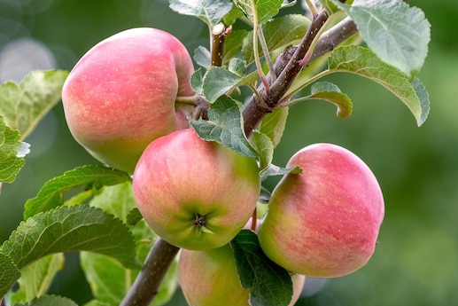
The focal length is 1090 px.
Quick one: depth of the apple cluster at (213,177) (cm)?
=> 55
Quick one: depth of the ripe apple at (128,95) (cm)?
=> 57
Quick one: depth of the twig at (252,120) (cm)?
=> 58
